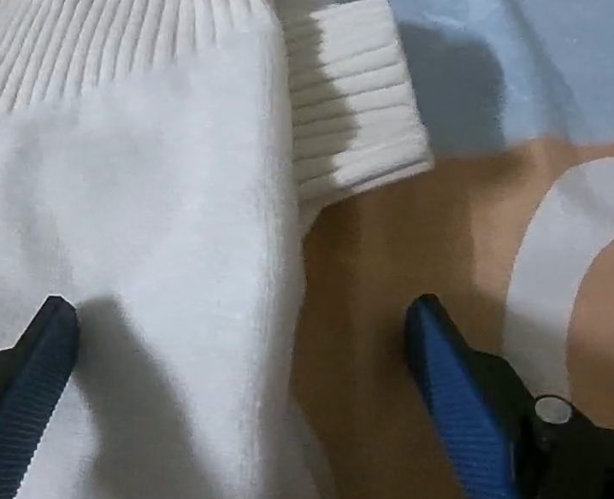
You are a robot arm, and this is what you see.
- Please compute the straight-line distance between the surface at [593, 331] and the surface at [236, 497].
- 9.0 cm
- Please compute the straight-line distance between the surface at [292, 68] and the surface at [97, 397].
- 9.2 cm
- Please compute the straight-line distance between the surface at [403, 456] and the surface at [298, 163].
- 7.0 cm
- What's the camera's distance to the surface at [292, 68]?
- 13.0 cm
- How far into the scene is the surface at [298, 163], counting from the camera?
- 11.9 cm
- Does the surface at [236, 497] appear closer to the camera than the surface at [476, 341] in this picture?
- yes
